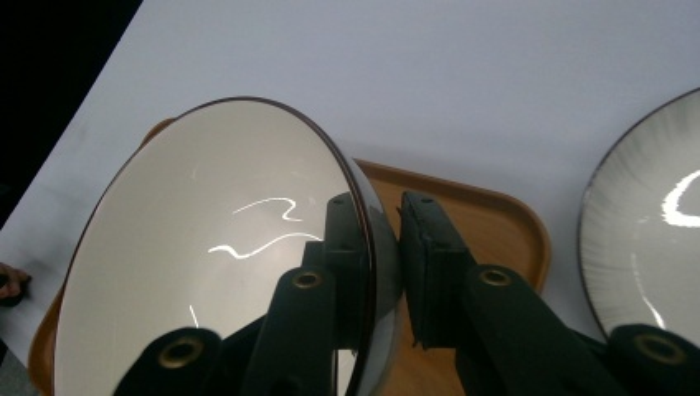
Which is closer: pixel (519, 109), pixel (203, 78)? pixel (519, 109)
How far does pixel (109, 264) lie from the point of view of this shot? It's 11.5 cm away.
What distance separates pixel (649, 42) from the camera? It's about 21.9 cm away.
How long would a straight line from pixel (203, 78) to pixel (649, 42) be? Around 38.4 cm.
Estimate depth: pixel (555, 89). The camera is 23.3 cm from pixel (555, 89).
Find the depth of pixel (124, 198). It's roughly 11.6 cm from the lens.
Is pixel (496, 94) at less than 11 cm from the camera? No
